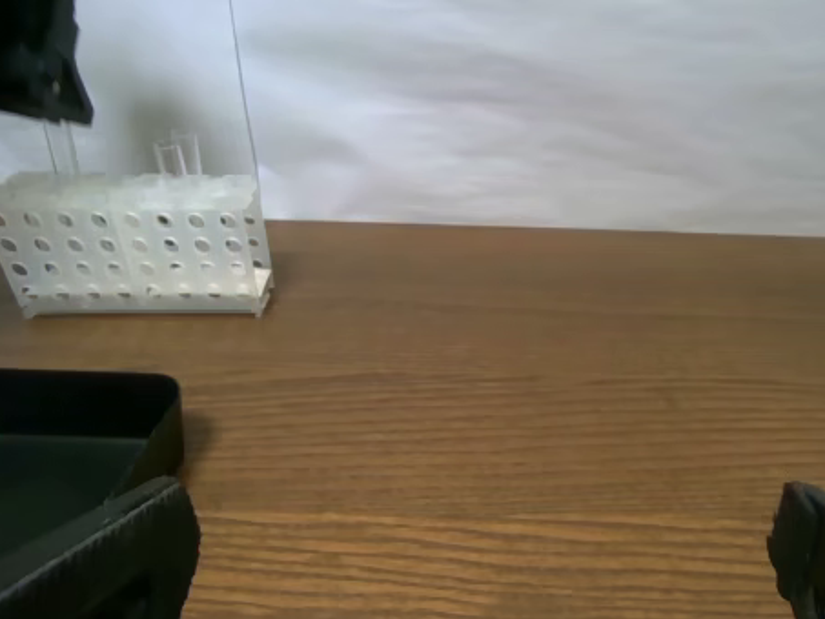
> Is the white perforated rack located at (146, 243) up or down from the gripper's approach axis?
You'd move down.
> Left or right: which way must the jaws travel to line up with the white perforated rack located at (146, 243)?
Left, judging by the image.
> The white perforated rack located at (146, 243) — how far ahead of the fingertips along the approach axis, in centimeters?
About 33.1 centimeters along the axis.
